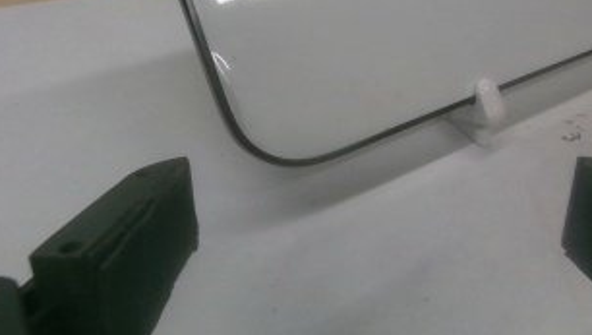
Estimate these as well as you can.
(1) the depth at pixel [6, 91]?
A. 7 inches
B. 10 inches
C. 4 inches
Solution: B.
(2) From where this photo was taken, how far away is pixel [339, 248]?
A. 7 inches
B. 3 inches
C. 5 inches
D. 2 inches
Solution: A.
(3) Give me the range from the camera to pixel [523, 301].
A. 3 inches
B. 4 inches
C. 6 inches
D. 2 inches
Solution: C.
(4) What depth does the camera see the board located at [430, 4] at?
A. 12 inches
B. 7 inches
C. 5 inches
D. 3 inches
Solution: B.
(5) does the camera sit more than 4 inches from pixel [335, 12]
A. Yes
B. No
Solution: A.
